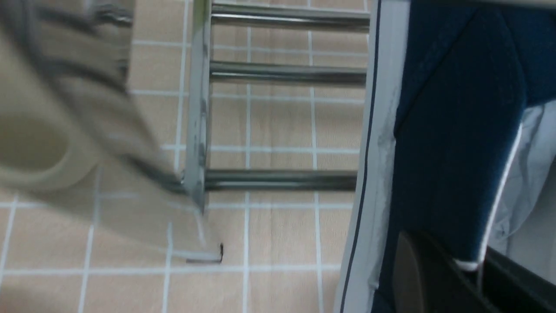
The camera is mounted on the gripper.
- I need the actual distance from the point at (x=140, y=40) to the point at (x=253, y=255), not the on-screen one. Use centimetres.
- 17.9 centimetres
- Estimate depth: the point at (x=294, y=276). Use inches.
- 10.0 inches
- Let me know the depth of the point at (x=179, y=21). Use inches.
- 12.0 inches
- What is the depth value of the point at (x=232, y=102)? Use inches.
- 11.4 inches
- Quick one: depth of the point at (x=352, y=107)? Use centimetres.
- 29.9 centimetres
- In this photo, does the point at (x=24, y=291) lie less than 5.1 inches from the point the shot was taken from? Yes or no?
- no
